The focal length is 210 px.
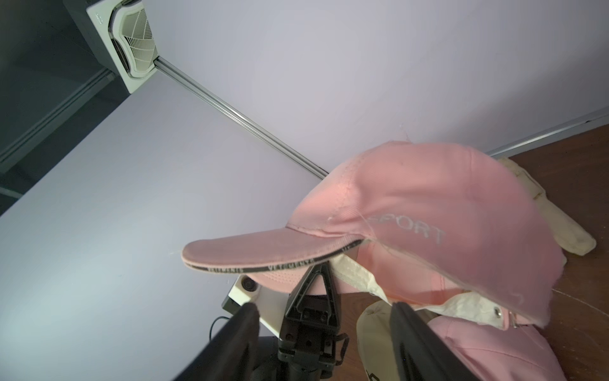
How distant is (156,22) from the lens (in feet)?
2.018

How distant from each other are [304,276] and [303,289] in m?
0.015

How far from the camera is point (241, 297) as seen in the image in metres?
0.263

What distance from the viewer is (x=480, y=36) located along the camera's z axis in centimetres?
35.1

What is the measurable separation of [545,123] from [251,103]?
753 mm

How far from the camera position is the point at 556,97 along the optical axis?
37.2cm

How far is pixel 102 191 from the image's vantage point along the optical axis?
0.622 m

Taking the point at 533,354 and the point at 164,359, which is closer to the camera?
the point at 533,354

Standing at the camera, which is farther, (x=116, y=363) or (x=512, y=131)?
(x=116, y=363)

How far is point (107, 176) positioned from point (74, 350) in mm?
432

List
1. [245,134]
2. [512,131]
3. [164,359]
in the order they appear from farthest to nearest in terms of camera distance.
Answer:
[245,134]
[164,359]
[512,131]

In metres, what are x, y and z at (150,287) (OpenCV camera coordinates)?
(-0.478, 0.260, 0.617)

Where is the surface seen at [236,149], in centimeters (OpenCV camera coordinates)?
(-28.4, -14.3, 77.6)

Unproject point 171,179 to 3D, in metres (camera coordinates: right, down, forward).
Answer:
(-0.462, -0.036, 0.687)

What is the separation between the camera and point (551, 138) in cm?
41.9

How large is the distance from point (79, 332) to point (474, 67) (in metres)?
1.079

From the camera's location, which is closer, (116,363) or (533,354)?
(533,354)

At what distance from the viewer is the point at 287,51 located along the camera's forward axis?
1.702 feet

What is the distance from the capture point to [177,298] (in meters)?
0.634

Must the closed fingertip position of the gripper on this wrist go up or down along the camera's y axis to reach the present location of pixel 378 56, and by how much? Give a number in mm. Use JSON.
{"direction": "up", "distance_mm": 313}

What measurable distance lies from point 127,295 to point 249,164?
50.2 cm

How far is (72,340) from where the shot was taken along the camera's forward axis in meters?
0.550

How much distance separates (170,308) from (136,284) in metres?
0.115

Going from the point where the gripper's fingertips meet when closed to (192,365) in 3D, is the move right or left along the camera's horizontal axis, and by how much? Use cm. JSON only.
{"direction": "left", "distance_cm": 3.5}

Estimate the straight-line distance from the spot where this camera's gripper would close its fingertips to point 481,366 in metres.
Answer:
0.307

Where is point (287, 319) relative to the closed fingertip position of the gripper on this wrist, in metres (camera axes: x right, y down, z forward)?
(-0.032, 0.088, 0.151)

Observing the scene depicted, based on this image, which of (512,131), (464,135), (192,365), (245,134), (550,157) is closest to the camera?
(192,365)
